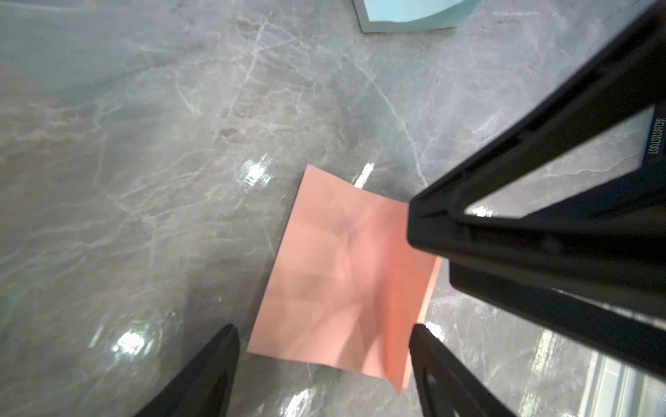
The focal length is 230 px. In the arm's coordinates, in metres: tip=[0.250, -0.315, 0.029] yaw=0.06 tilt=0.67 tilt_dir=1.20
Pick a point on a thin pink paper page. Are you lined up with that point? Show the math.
Thin pink paper page: at (348, 294)
Going straight down, the gripper lands at: (317, 325)
Error right in the image ≈ 0.015 m
Error up in the image ≈ 0.012 m
Image right, in the arm's axes = (cos(yaw), sin(yaw)) = (cos(0.06), sin(0.06)) = (0.998, 0.060)
Image up, in the arm's axes = (-sin(yaw), cos(yaw)) = (-0.060, 0.998)
Move = error right · image right + error up · image up = 0.015 · (0.998, 0.060) + 0.012 · (-0.060, 0.998) = (0.014, 0.013) m
Goal = tip + move = (0.250, -0.315) + (0.014, 0.013) = (0.264, -0.302) m
Distance to move = √(0.014² + 0.013²) = 0.019 m
Lined up (within 0.02 m)? 0.019 < 0.02, so yes
